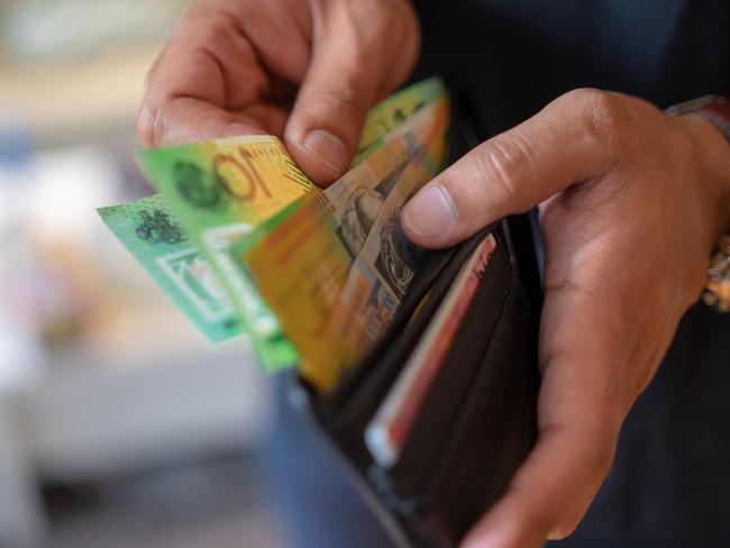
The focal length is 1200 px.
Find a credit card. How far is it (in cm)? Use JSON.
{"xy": [423, 362], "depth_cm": 37.6}
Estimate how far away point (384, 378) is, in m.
0.377
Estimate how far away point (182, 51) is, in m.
0.521
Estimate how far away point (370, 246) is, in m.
0.431
